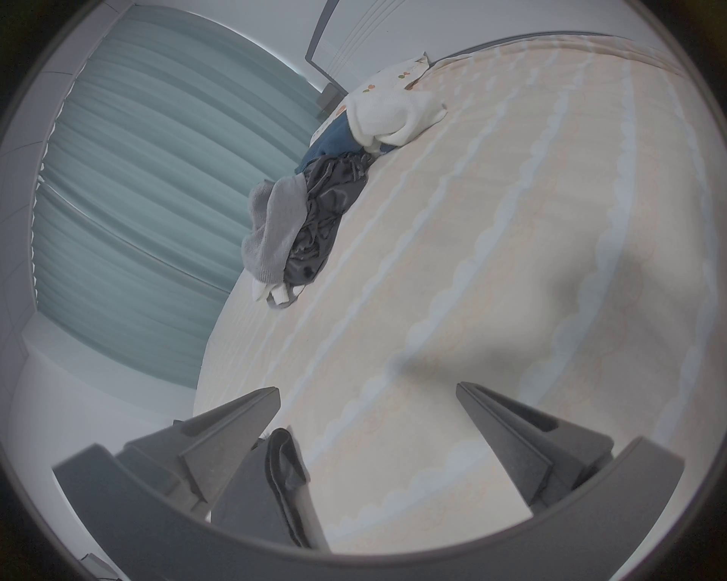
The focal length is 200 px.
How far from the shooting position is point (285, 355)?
26.3 centimetres

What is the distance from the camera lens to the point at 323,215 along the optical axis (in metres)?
0.314

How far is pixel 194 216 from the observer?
3.609ft

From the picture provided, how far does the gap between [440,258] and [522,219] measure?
2.71 inches

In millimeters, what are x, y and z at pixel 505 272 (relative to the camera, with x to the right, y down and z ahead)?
(91, -12, 109)

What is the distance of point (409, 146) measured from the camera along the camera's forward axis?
0.883ft

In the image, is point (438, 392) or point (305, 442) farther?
point (305, 442)

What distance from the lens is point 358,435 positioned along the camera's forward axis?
0.132 meters

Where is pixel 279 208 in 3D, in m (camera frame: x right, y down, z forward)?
(-0.123, -0.120, 0.264)

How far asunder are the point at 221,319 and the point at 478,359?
1.338 meters

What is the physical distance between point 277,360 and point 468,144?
0.383 metres

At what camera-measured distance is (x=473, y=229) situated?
0.451 feet

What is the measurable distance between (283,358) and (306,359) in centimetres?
6.7

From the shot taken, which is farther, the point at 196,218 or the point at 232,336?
the point at 196,218

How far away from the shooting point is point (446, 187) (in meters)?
0.175

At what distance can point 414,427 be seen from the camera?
108 millimetres

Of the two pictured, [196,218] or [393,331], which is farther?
[196,218]

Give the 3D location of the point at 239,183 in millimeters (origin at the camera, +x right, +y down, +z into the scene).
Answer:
(-867, -753, 1134)

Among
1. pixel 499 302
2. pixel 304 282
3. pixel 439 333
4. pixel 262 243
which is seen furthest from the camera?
pixel 304 282

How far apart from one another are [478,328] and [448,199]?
0.125 meters

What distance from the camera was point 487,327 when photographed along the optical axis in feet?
0.345

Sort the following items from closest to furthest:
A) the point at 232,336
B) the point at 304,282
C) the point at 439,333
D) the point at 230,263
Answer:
the point at 439,333 → the point at 304,282 → the point at 232,336 → the point at 230,263

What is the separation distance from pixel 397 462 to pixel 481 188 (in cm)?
22.2
